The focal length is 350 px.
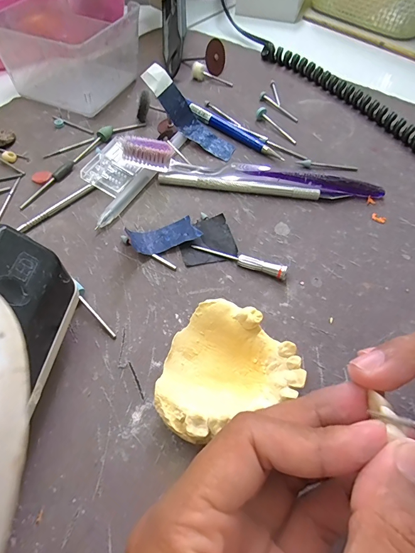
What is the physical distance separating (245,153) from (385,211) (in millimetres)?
111

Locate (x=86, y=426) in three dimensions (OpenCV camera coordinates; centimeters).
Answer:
(-5.6, 6.9, 16.2)

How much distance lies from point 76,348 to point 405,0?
0.475 m

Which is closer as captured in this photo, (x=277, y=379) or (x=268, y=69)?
(x=277, y=379)

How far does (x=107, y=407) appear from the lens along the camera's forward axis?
0.168 m

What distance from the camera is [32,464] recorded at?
0.501 ft

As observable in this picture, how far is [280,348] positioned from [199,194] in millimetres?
129

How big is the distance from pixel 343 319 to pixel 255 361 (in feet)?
0.205

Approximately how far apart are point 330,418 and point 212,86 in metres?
0.311

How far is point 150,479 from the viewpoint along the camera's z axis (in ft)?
0.504

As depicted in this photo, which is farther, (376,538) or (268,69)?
(268,69)

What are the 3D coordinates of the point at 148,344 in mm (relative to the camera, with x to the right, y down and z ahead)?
(-31, 36, 186)

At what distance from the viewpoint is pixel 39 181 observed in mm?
243

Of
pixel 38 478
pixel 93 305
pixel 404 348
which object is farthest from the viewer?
pixel 93 305

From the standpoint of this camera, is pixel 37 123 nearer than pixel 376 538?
No

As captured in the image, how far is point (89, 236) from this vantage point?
222 mm

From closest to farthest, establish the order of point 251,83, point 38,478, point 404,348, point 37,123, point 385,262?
point 404,348 < point 38,478 < point 385,262 < point 37,123 < point 251,83

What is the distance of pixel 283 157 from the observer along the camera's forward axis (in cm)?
27.5

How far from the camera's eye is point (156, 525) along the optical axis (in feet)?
0.343

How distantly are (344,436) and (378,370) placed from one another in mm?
27

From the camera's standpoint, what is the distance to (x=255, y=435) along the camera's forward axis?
0.368 ft

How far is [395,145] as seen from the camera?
295 mm

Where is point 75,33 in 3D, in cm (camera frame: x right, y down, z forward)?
(-12.9, -23.7, 32.0)
